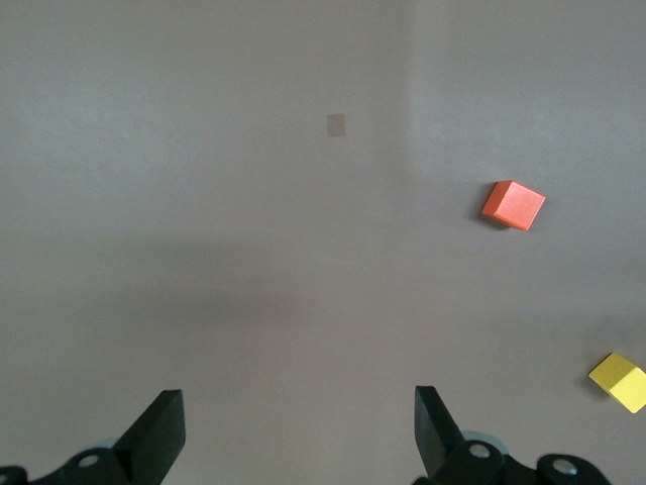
Less than 33 cm from the camera: is that where pixel x=63, y=273 is? Answer yes or no.
no
How far is the orange cube seen at x=512, y=204 from where the picture was taken?
Roughly 49.1 cm.
Work out how far the yellow cube seen at x=618, y=382 is from the camera's viewpoint.
Looks like 52.2 cm.
What's the range from the camera to pixel x=259, y=162?
54.4 cm or so.
Along the viewing direction, how far away is pixel x=262, y=55?
52.2 cm or so.
What's the distance between the yellow cube seen at x=618, y=382 and the orange cube seen at x=512, y=204?
Around 28.6 cm.
I want to know how far pixel x=370, y=83 is from the camera.
Close to 52.1 cm.
How far back from the lens is pixel x=581, y=83?
Looks like 50.8 cm.
